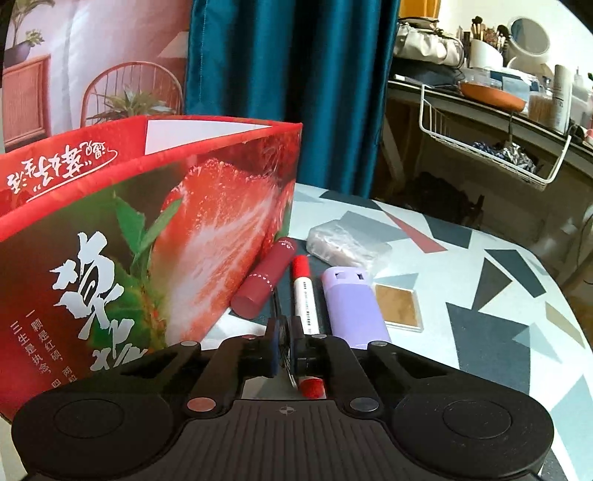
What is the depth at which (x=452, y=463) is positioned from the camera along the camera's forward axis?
33 mm

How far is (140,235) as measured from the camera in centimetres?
10.1

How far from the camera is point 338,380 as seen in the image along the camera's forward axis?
6.8cm

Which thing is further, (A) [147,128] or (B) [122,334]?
(A) [147,128]

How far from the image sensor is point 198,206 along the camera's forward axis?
137mm

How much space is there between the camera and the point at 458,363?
0.182 meters

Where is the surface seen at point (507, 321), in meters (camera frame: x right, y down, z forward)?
(0.246, 0.069, 0.225)

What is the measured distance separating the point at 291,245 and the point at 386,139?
73.7 cm

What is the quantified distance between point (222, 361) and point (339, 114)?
24.61 inches

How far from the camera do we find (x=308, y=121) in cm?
51.2

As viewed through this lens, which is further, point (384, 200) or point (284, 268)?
point (384, 200)

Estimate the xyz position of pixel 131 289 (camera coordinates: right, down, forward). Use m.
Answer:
(-0.063, 0.013, 0.103)

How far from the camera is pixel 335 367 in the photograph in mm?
75

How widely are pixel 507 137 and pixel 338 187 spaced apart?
463 mm

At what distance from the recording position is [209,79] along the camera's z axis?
0.473m

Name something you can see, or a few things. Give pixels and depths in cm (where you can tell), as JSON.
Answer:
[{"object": "red strawberry-printed cardboard box", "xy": [148, 237], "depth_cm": 10.6}, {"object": "metal ring", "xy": [285, 365]}, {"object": "dark red lipstick tube", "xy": [265, 279], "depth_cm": 22.1}]

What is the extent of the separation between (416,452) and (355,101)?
65.9 centimetres

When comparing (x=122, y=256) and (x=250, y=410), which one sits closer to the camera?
(x=250, y=410)
